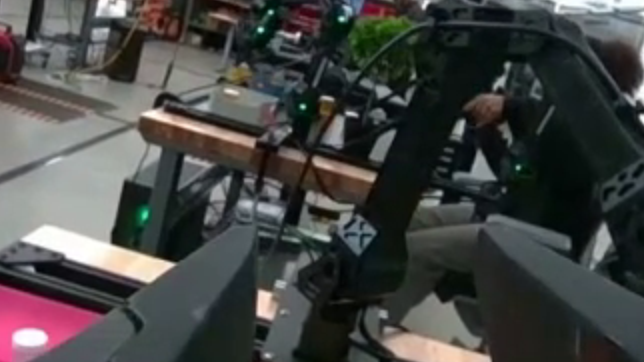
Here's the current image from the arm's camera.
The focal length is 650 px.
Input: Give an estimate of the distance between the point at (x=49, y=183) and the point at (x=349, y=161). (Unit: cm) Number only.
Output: 221
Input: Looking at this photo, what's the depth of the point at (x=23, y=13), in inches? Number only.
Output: 206
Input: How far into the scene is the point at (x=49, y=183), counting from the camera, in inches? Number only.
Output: 133
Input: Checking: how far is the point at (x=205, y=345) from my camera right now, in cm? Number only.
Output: 7
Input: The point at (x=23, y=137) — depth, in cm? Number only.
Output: 398
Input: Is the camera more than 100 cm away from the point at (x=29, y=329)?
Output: No.
